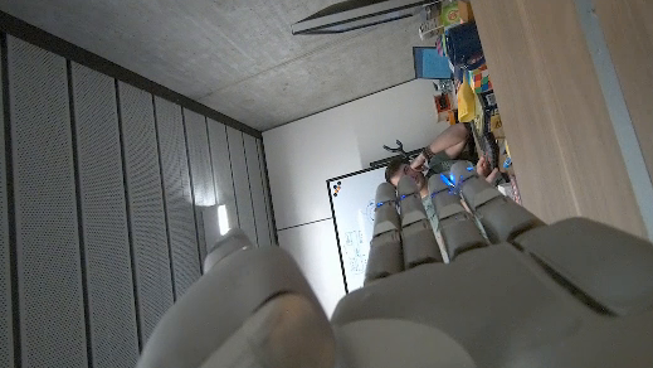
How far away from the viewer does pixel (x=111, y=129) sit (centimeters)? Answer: 147.5 centimeters.
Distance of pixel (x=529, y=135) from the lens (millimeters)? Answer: 341 millimeters.
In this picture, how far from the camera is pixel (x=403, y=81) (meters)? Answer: 2.255 meters.
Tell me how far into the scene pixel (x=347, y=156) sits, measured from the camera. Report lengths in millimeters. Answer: 2365 millimeters.
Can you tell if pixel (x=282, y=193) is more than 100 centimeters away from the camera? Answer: Yes.
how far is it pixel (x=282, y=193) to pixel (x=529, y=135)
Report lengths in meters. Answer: 2.293 meters.
